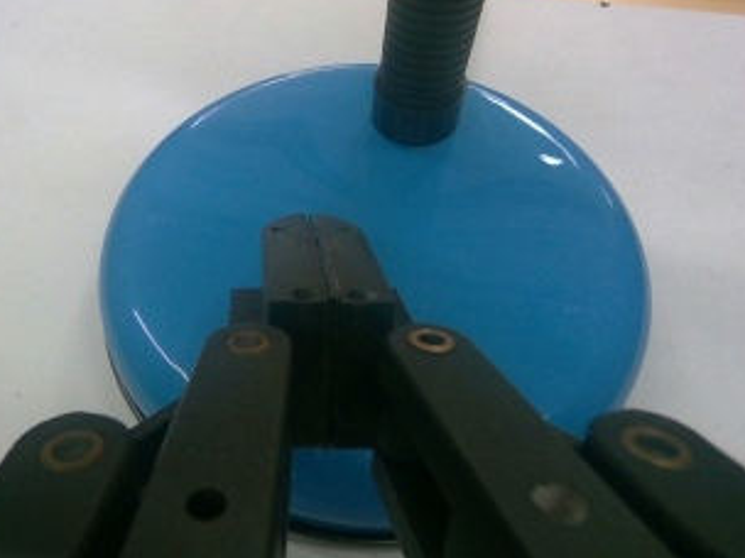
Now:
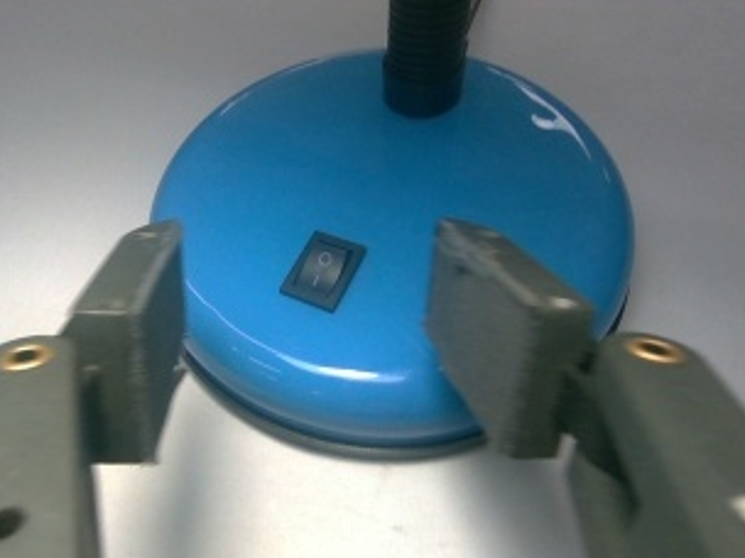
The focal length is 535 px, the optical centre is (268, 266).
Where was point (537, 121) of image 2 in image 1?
[542, 158]
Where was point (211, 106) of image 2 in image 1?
[176, 116]
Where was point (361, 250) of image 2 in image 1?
hidden
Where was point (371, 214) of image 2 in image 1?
hidden
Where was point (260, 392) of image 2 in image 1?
hidden
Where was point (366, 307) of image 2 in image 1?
hidden
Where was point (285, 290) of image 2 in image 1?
hidden
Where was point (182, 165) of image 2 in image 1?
[140, 189]
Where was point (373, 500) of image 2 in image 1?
out of view
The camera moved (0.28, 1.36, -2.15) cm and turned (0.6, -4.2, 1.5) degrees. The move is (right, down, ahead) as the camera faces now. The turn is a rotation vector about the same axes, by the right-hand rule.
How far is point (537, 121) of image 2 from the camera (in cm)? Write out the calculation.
Same point in image 1: (542, 158)
Lens distortion: small
Without the rotation = (542, 158) rotated by (-0.6, 4.2, -1.5) degrees = (590, 152)
Disparity in x = 590 - 537 = 53 px
Pixels from centre = 590 - 268 = 322 px
Depth = (focal length * move right - pixels from centre * move ahead) / disparity = (535 * 0.28 - 322 * (-2.15)) / 53 = (149.8 - (-692.3)) / 53 = 842.1 / 53 = 15.9 cm
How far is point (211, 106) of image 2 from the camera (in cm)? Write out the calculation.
Same point in image 1: (176, 116)
Lens distortion: small
Without the rotation = (176, 116) rotated by (-0.6, 4.2, -1.5) degrees = (212, 125)
Disparity in y = 125 - 106 = 19 px
Pixels from centre = 125 - 266 = -141 px
Depth = (focal length * move down - pixels from centre * move ahead) / disparity = (535 * 1.36 - (-141) * (-2.15)) / 19 = (727.6 - 303.15) / 19 = 424.45 / 19 = 22.3 cm
